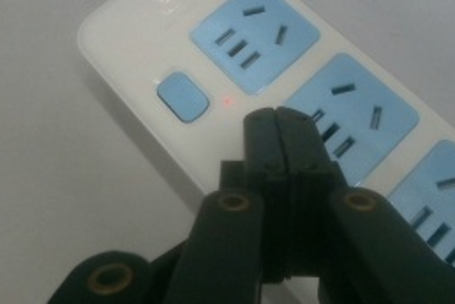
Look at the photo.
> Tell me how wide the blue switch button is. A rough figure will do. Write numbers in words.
one centimetre
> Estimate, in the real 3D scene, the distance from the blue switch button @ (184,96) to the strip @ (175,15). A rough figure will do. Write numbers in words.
three centimetres
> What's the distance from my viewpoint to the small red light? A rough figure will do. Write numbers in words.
thirteen centimetres
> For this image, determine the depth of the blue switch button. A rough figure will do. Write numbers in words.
thirteen centimetres
